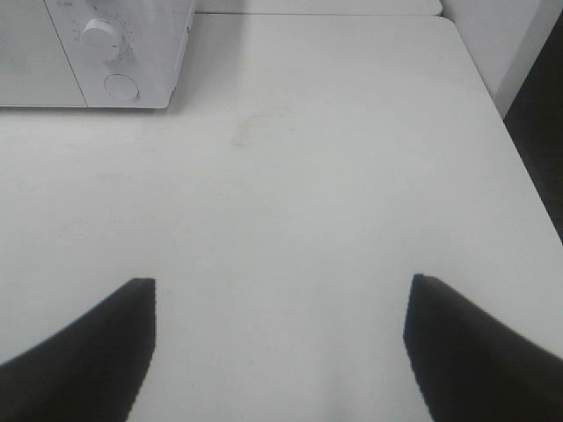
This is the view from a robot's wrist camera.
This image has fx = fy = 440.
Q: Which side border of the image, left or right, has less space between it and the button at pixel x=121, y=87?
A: Left.
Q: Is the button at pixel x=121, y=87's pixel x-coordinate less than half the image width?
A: Yes.
